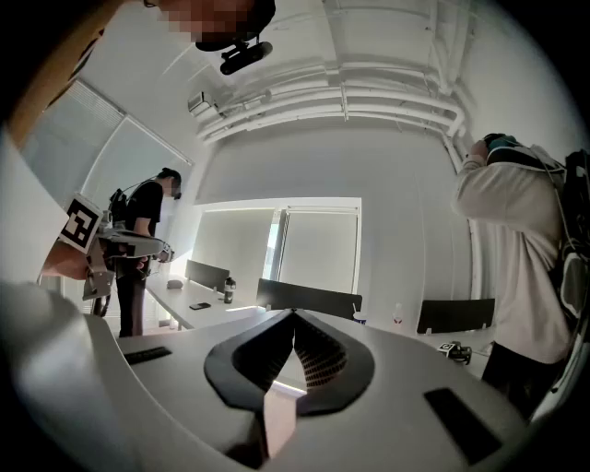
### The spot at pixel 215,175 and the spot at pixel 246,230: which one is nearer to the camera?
The spot at pixel 246,230.

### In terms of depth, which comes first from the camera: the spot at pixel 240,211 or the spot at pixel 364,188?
The spot at pixel 364,188.

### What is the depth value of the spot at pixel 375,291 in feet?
Approximately 3.0 ft.

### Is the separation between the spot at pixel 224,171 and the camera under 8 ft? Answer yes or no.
Yes.

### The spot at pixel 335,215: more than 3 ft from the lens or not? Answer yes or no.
Yes.

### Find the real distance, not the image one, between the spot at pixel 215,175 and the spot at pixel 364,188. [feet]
Approximately 6.4 ft.

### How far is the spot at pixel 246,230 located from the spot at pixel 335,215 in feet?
Approximately 3.2 ft.

